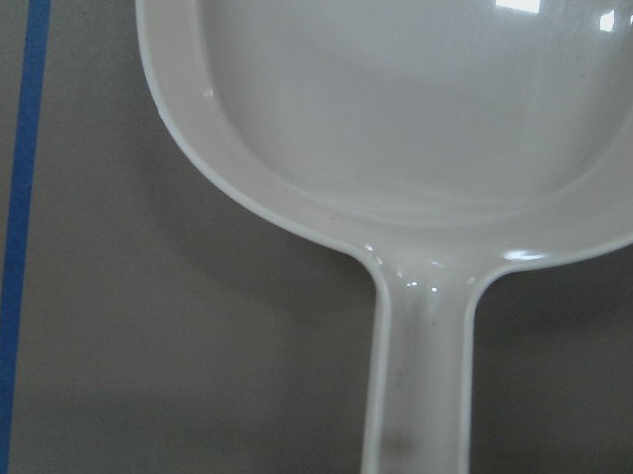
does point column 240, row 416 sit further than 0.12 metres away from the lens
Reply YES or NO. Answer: YES.
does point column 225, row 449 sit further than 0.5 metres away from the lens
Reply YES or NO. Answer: NO.
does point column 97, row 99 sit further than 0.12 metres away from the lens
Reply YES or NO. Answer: YES.
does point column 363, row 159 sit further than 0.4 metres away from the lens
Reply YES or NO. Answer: NO.
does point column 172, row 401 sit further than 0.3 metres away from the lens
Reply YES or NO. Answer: NO.
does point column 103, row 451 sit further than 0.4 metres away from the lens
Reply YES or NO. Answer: NO.
